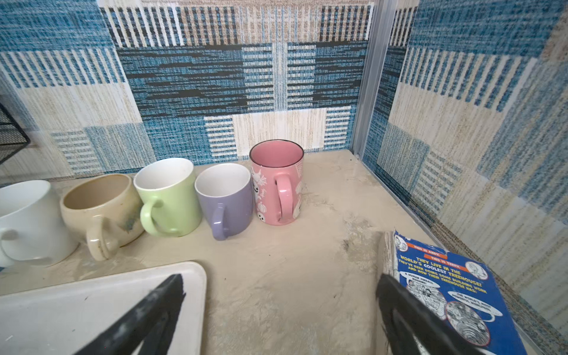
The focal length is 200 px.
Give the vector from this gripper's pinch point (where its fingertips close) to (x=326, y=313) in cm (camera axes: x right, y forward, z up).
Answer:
(5.6, 14.8, -10.6)

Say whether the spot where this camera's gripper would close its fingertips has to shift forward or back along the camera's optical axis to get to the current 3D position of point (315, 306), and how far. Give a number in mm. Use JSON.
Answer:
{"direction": "forward", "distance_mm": 154}

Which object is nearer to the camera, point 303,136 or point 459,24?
point 459,24

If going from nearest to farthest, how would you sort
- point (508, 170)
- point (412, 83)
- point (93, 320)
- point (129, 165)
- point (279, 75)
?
point (93, 320)
point (508, 170)
point (412, 83)
point (279, 75)
point (129, 165)

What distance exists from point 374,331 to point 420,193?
0.930 feet

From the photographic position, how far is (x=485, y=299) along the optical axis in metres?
0.226

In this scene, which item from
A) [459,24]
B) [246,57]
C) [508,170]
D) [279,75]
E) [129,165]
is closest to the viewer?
[508,170]

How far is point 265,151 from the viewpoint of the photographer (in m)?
0.346

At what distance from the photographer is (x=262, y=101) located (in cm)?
50.5

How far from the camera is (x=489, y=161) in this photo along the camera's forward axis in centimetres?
28.2

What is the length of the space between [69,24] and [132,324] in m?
0.557

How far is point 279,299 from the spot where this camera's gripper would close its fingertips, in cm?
18.9

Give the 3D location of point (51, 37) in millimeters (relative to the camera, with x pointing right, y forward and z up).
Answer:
(-437, 378, 246)

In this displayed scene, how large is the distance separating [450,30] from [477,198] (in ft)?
0.807

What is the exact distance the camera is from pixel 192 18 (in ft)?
1.317

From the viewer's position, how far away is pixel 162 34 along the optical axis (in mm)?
406

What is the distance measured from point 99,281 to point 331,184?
41.4cm

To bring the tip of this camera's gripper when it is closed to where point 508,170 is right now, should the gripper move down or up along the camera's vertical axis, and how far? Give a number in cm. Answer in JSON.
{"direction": "up", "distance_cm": 5.7}

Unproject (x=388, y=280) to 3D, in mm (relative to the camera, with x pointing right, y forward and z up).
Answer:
(47, 87, -43)

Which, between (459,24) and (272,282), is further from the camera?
(459,24)

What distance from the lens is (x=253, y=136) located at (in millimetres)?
549

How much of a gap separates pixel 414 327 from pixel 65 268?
0.438 metres

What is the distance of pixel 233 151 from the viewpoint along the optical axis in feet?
1.839

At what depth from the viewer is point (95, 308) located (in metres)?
0.249

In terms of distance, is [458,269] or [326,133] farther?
[326,133]

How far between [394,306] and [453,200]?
14.10 inches

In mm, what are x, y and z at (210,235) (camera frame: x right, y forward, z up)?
(-119, 338, -94)
